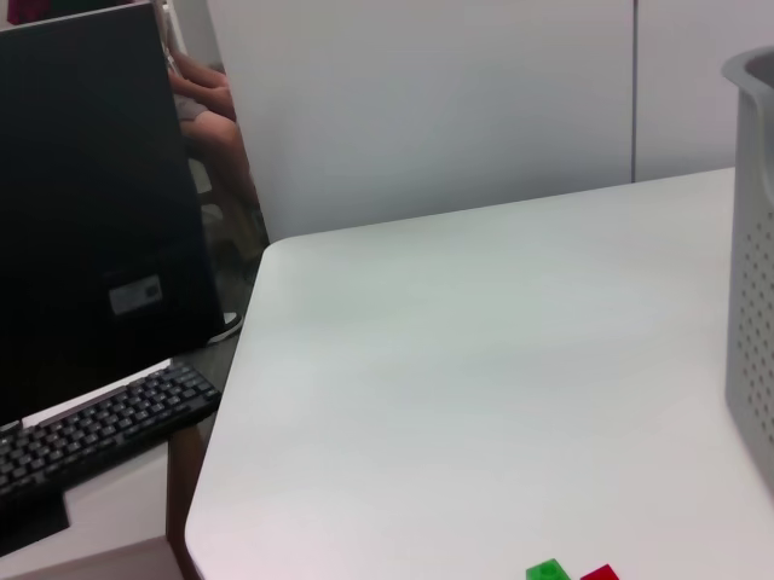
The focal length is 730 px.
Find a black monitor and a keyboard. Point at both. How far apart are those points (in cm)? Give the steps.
Black monitor: pixel (109, 293), depth ≈ 70.1 cm
Keyboard: pixel (46, 458), depth ≈ 76.4 cm
Gap in the image plane ≈ 19.3 cm
Depth gap = 76.4 − 70.1 = 6.3 cm
Distance = √(gap in the image plane² + depth gap²) = √(19.3² + 6.3²) = 20.3 cm
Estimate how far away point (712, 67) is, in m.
0.703
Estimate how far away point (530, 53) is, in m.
0.695
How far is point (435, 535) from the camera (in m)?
0.369
